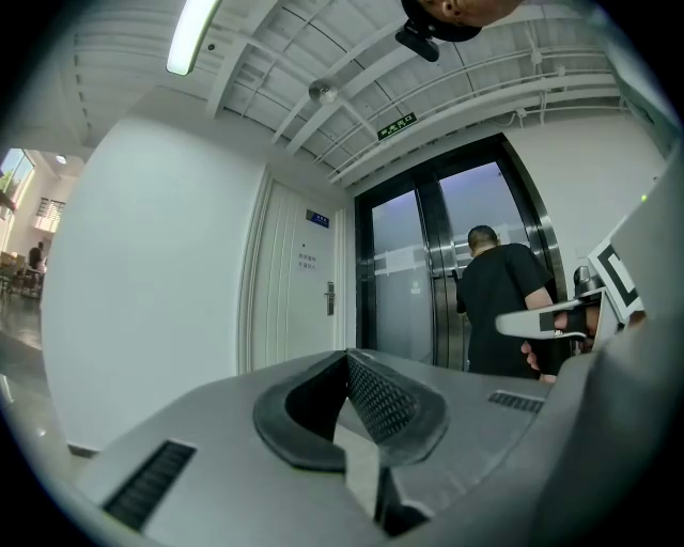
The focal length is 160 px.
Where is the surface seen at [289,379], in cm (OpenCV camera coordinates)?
(-2.7, 5.3, 6.9)

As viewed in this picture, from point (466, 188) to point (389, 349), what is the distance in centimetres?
181.6

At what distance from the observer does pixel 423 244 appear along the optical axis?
1457 mm

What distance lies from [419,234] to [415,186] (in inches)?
21.94

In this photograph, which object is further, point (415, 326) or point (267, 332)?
point (415, 326)

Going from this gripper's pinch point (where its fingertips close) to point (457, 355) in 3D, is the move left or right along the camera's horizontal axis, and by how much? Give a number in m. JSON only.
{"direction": "right", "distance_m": 0.963}

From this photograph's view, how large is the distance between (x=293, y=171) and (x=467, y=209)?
67.42 inches

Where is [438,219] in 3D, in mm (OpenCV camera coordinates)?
(925, -510, 1382)

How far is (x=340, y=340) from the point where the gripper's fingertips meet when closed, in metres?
1.582

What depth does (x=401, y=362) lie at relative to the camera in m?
0.086

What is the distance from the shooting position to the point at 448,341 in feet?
3.868

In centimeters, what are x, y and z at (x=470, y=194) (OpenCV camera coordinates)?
(120.8, -73.2, 120.2)

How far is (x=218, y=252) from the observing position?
90.9 centimetres

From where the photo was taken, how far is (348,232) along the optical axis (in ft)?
6.268

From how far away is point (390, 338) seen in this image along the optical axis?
1602 mm

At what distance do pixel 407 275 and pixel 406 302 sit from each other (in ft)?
0.924

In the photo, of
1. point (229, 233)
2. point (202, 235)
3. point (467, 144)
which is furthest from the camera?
point (467, 144)

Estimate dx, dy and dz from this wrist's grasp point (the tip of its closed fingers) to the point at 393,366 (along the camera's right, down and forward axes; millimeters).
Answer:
(21, -1, -30)

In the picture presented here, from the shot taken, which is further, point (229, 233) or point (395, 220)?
point (395, 220)

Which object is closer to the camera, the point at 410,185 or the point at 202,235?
the point at 202,235

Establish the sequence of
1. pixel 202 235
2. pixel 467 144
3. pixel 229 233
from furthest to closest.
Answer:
pixel 467 144 > pixel 229 233 > pixel 202 235

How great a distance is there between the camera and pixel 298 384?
0.215 feet

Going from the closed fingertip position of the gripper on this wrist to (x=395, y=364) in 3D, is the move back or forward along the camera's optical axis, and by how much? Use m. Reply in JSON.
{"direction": "back", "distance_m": 0.027}

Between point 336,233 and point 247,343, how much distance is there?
137.0 cm

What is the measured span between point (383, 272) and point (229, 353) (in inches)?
62.97

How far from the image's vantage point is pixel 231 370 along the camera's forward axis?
2.768ft

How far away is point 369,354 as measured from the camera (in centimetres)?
9.9
